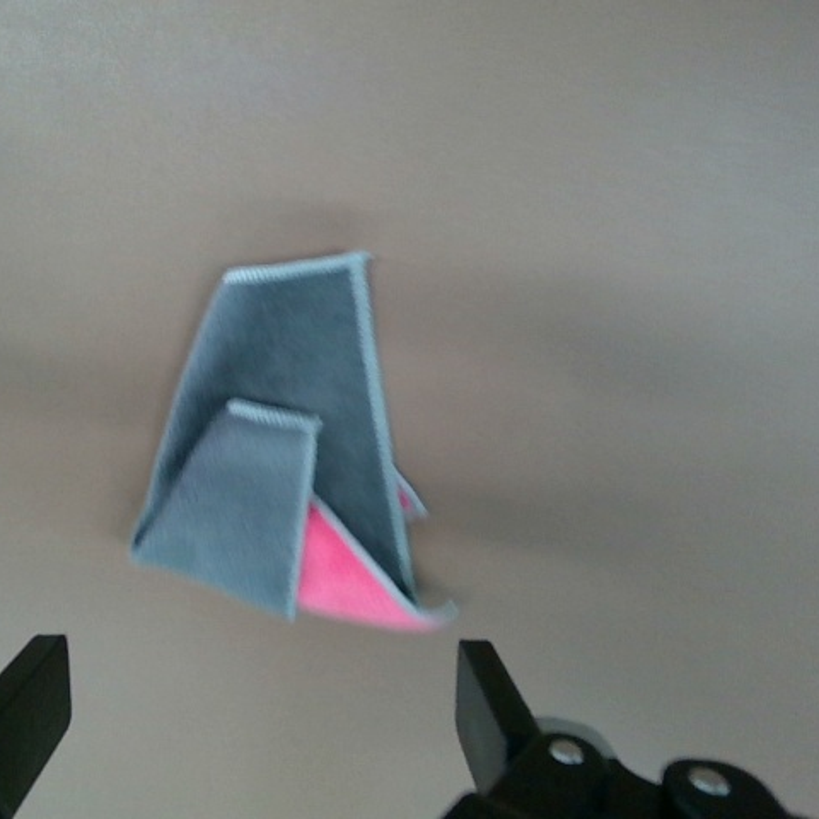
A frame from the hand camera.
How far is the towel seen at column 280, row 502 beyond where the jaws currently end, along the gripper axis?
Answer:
0.157 m
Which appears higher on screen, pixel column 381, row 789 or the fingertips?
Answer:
the fingertips
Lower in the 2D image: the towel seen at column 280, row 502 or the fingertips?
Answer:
the fingertips
